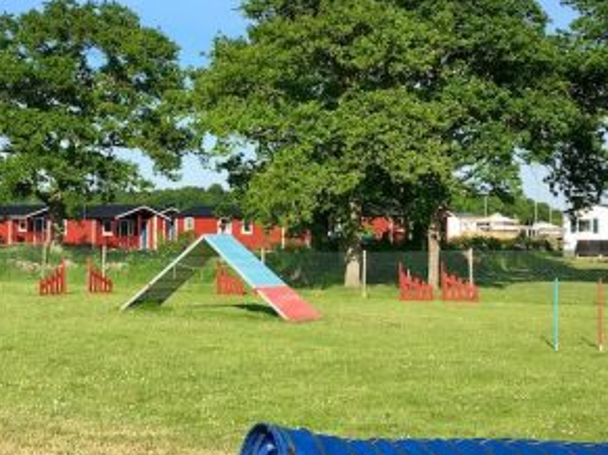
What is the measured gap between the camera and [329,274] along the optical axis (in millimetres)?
39622

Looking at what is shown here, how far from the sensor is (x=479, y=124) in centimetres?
3663

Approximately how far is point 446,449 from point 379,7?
97.8 ft

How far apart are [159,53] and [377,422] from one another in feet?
130

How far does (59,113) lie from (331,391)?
35769 millimetres

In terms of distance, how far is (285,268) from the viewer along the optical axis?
39.4 meters

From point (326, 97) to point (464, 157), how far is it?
4.84 metres

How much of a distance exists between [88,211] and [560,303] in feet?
158

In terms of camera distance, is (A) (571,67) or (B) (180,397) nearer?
(B) (180,397)

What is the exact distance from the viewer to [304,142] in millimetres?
34864

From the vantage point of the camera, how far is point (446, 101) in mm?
35602

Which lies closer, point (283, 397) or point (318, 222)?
point (283, 397)

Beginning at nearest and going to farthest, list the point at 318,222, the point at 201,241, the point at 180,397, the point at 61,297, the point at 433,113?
the point at 180,397, the point at 201,241, the point at 61,297, the point at 433,113, the point at 318,222

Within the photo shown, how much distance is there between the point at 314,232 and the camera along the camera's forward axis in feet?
150

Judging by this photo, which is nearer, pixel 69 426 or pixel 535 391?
pixel 69 426

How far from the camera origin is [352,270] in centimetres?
3712

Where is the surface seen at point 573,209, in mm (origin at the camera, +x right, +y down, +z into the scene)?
(9612, -671, 41733)

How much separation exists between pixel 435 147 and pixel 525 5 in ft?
24.6

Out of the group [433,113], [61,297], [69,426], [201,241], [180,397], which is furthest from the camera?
[433,113]

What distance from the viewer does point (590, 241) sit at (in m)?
81.9

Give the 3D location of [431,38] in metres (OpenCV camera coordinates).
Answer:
(3.94, -5.91, 35.34)

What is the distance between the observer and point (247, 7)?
38547 millimetres

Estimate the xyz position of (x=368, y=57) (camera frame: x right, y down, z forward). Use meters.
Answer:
(1.96, -5.22, 34.48)
